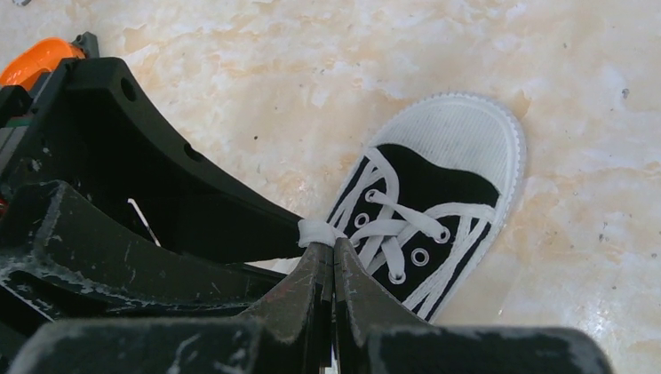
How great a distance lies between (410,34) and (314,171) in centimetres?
11.7

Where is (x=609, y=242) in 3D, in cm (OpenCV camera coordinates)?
(15.2, 3.1, 20.2)

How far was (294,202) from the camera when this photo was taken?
0.922ft

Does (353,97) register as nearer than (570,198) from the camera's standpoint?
No

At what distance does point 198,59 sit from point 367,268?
0.836 ft

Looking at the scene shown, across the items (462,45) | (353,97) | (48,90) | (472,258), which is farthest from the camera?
(353,97)

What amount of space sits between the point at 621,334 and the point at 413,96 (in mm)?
182

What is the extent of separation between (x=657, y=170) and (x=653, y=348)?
0.093 meters

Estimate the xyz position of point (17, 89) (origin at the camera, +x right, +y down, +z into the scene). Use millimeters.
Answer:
(-90, -28, 112)

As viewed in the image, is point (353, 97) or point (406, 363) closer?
point (406, 363)

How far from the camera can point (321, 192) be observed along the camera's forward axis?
0.901ft

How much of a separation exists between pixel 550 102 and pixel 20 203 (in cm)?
25.0

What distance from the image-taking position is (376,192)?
0.210 meters

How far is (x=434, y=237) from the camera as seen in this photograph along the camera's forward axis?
0.611ft

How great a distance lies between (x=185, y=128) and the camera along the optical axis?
33.4 centimetres

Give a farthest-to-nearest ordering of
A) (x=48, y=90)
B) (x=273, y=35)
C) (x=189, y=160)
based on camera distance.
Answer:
(x=273, y=35)
(x=189, y=160)
(x=48, y=90)

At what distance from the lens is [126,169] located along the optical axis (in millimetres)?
136

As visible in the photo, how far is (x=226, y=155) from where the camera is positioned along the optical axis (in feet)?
1.024

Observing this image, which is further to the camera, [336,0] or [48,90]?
[336,0]

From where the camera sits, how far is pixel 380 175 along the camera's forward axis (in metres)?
0.213

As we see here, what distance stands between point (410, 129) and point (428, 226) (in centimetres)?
5.8

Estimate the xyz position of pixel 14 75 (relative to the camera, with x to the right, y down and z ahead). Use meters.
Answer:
(-0.319, -0.113, 0.396)

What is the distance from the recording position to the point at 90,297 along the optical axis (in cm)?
9.3
